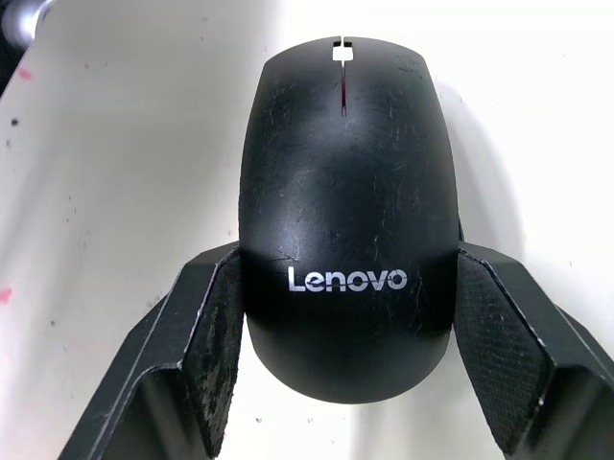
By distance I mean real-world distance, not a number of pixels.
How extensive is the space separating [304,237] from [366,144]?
0.089 feet

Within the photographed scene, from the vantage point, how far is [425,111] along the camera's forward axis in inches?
3.96

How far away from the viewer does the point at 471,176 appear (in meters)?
0.15

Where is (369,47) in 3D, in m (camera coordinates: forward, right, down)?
(0.108, 0.018, -0.052)

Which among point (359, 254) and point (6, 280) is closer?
point (359, 254)

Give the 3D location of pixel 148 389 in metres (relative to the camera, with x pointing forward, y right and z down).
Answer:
(0.054, -0.023, 0.024)

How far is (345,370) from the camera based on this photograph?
0.08m

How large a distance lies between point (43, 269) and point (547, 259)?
20.3 cm

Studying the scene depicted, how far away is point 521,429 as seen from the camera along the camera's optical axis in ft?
0.20

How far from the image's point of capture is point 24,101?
0.596ft

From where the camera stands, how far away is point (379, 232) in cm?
8.1

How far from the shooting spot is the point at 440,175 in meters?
0.09

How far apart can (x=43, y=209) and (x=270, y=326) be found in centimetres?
13.7

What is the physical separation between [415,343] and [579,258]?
0.321ft

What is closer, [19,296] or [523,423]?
[523,423]

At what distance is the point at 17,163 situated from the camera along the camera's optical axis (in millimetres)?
172

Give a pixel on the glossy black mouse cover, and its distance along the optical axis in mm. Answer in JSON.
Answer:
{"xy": [345, 172], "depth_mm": 86}

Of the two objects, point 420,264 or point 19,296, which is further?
point 19,296
